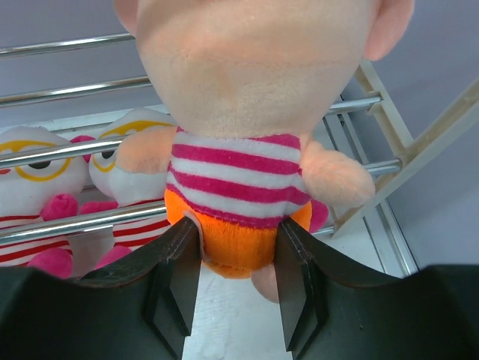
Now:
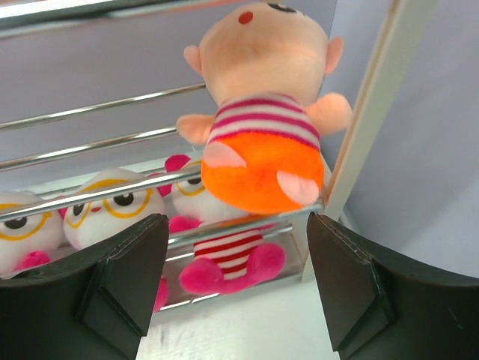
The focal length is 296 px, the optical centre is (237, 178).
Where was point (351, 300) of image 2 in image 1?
on the gripper
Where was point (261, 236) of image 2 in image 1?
hidden
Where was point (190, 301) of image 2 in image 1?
hidden
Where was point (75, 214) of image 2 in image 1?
[105, 156]
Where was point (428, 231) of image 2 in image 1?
[473, 197]
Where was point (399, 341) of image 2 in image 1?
on the gripper
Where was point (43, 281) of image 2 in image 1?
on the gripper
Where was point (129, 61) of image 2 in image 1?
out of view
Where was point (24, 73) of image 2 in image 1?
out of view
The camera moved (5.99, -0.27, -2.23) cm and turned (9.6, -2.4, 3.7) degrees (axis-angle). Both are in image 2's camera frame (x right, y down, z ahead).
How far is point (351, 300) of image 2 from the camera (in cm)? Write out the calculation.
Match in image 1: it moves with the camera, so can't triangulate
Depth ≈ 9.0 cm
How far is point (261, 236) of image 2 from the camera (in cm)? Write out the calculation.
Match in image 1: hidden, so can't triangulate
Depth ≈ 34.3 cm
